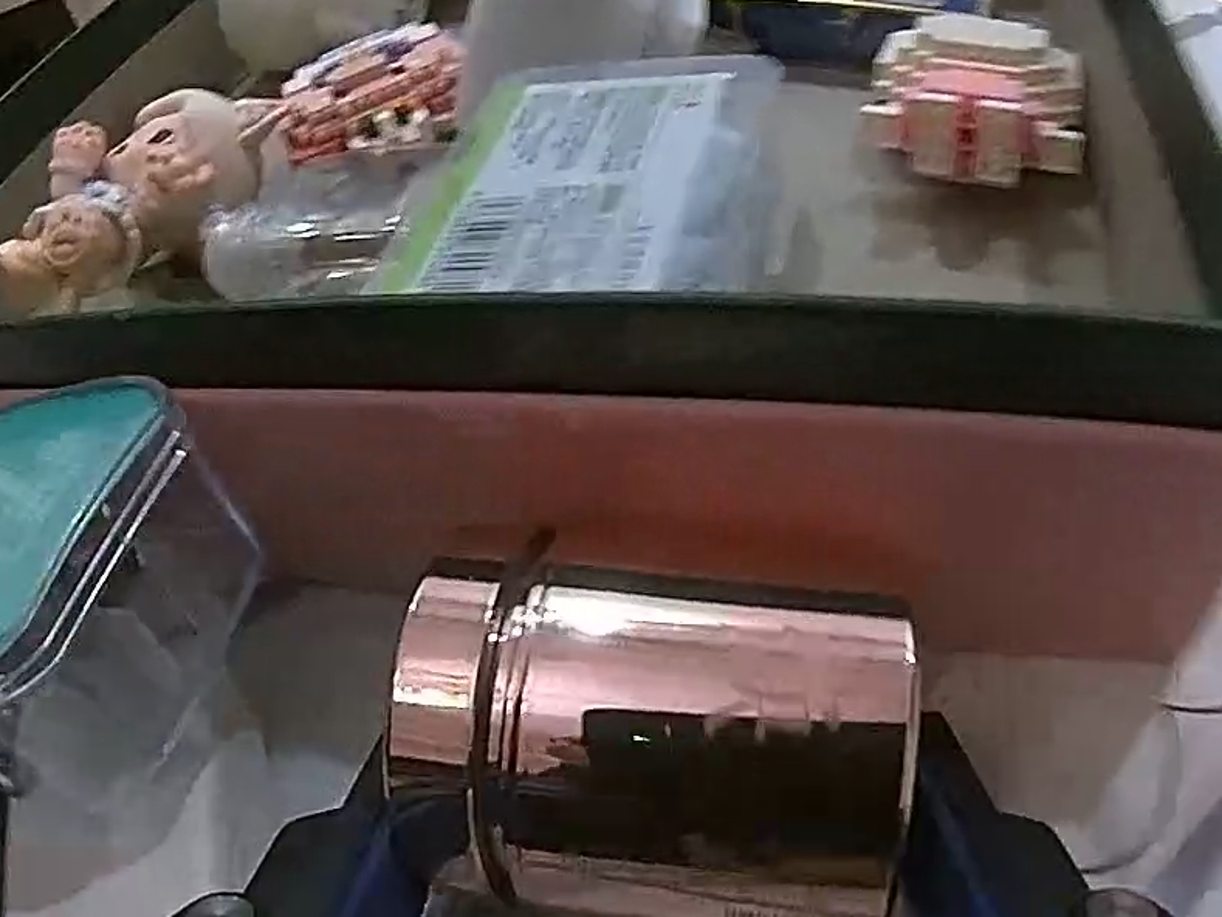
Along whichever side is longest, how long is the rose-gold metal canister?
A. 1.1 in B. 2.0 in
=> B
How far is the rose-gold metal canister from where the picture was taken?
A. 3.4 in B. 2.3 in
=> A
